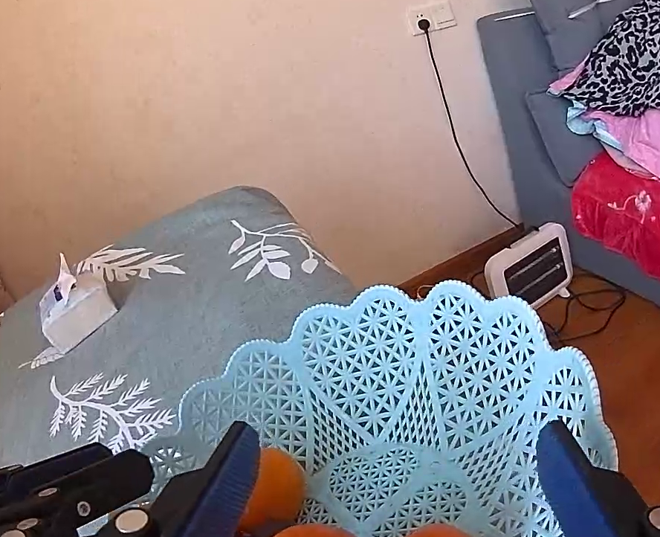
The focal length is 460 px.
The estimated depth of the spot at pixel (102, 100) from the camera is 112.4 centimetres.
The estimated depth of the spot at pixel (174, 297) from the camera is 48.2 centimetres.
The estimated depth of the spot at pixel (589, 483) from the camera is 7.5 centimetres.
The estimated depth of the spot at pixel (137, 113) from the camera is 116.9 centimetres.
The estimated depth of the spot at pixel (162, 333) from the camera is 42.6 centimetres.
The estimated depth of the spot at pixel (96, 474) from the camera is 14.0 centimetres.
